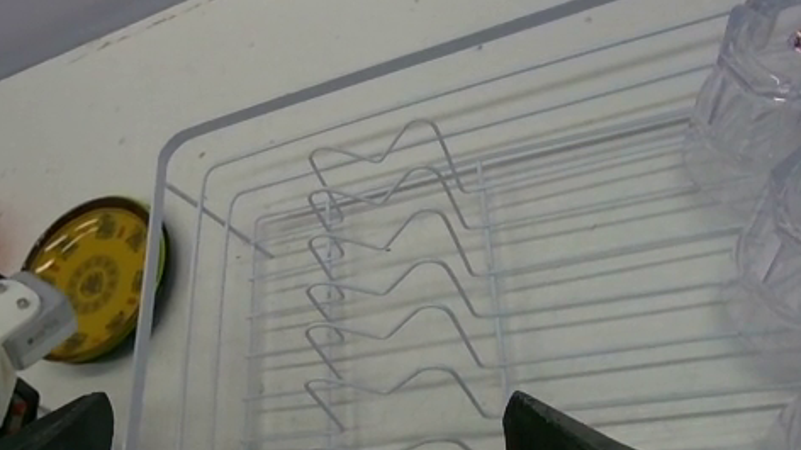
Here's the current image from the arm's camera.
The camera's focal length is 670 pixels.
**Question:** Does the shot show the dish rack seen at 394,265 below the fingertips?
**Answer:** no

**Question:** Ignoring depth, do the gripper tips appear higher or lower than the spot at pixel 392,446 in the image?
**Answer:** higher

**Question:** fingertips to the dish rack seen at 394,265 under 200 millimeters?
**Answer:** no

